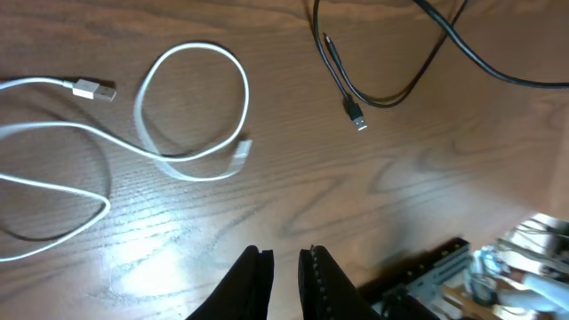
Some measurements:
- How far does the camera sit from point 369,261? Tell me briefly.
- Roughly 43.8 cm.
- From the camera, how far is the glossy wood-grain counter at 390,196? Answer in a sentence.
- That's 42.3 cm.
- Which of point 60,178 or point 203,200 is the shorter distance from the camera? Answer in a sentence.
- Point 60,178 is closer to the camera.
- Measure how far the glossy wood-grain counter at 390,196 and point 60,178 are from each other. Tell me briefly.
- Straight line: 38.7 cm.
- Let me know the depth of point 408,90. Tell me briefly.
- Maybe 38.5 cm.
- How far is point 202,292 from where the picture was taken? Tell me briefly.
- 31.7 cm or so.
- Looking at this photo, what's the depth of point 527,99? Answer in a sentence.
- The depth is 53.6 cm.
